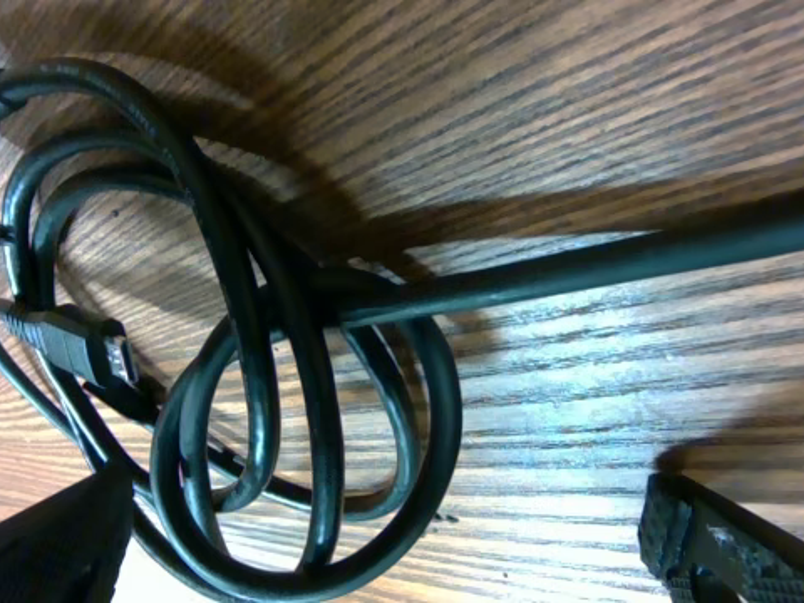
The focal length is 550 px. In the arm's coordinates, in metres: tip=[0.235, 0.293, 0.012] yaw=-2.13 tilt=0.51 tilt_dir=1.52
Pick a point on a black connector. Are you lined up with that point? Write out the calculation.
Black connector: pixel (82, 342)
Where the gripper would land: (407, 474)
Error right in the image ≈ -0.076 m
Error up in the image ≈ 0.006 m
Image right, in the arm's axes = (cos(yaw), sin(yaw)) = (cos(-2.13), sin(-2.13)) = (-0.531, -0.848)
Image up, in the arm's axes = (-sin(yaw), cos(yaw)) = (0.848, -0.531)
Move = error right × image right + error up × image up = -0.076 × (-0.531, -0.848) + 0.006 × (0.848, -0.531) = (0.045, 0.061) m
New position = tip + move = (0.235, 0.293) + (0.045, 0.061) = (0.280, 0.354) m
Distance to move = √(0.045² + 0.061²) = 0.076 m
Lined up (within 0.02 m)? 0.076 ≥ 0.02, so no
